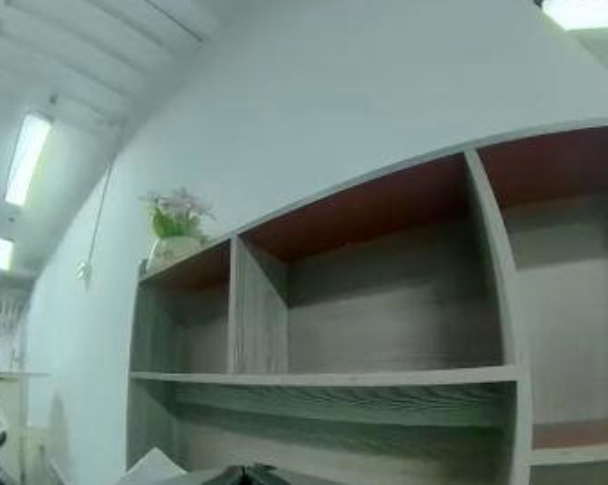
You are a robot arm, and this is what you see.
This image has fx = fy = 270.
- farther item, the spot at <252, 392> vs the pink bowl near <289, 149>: not in this picture
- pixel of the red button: not found
